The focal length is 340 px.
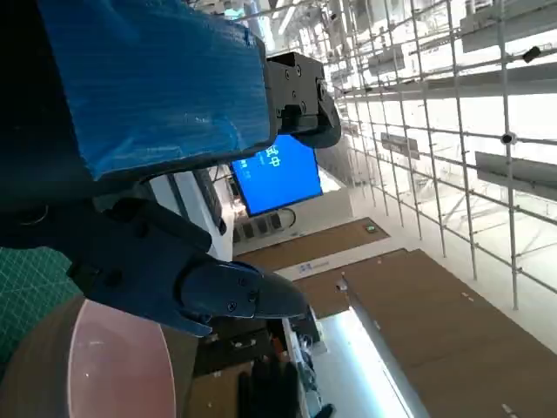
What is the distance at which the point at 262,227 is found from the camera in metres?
4.833

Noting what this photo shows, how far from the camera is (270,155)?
1375mm

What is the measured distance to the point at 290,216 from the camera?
4805 mm

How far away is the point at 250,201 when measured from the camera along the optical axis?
145.1 centimetres

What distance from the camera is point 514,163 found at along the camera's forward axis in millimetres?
2695

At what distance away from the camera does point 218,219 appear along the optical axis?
1.348 metres

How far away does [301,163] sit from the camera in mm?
1399

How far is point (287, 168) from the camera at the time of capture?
140.3 centimetres

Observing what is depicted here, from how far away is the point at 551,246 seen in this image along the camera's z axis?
2.580 meters
